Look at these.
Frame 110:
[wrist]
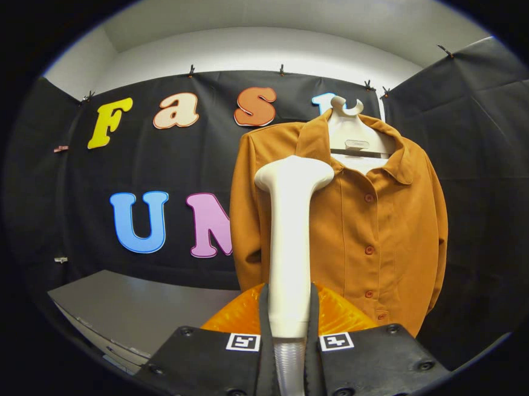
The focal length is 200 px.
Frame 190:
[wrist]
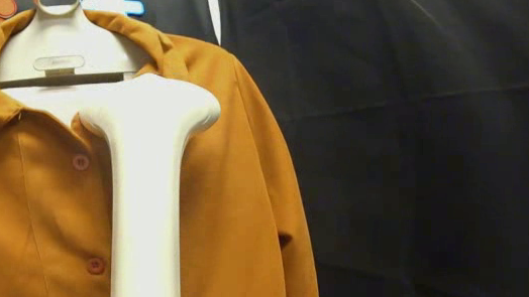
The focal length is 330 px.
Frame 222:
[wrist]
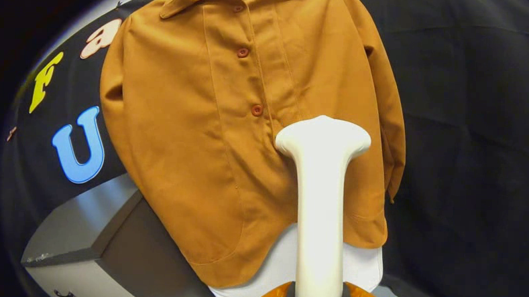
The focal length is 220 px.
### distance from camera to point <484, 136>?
Estimated at 35.9 cm.

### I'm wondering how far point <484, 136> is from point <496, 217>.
Just about 27.3 cm.

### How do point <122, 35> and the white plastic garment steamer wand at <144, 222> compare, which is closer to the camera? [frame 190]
Should be the white plastic garment steamer wand at <144, 222>.

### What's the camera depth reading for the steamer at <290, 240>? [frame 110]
13.6 cm or so.

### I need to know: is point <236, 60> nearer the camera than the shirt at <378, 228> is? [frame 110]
nope

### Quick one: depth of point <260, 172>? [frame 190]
It's 33.9 cm away.

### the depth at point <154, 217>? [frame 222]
Its depth is about 28.4 cm.

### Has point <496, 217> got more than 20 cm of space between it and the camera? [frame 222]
yep

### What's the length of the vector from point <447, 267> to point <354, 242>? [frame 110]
Estimated: 65.3 cm.

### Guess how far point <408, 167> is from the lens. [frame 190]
Close to 61.5 cm.

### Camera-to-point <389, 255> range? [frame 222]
79.6 cm, roughly.

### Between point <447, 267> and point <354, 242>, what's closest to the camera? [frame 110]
Pretty sure it's point <354, 242>.

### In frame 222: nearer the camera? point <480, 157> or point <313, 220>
Point <313, 220>, it seems.

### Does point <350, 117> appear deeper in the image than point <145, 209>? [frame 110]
nope

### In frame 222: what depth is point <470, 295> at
It's 32.3 cm away.

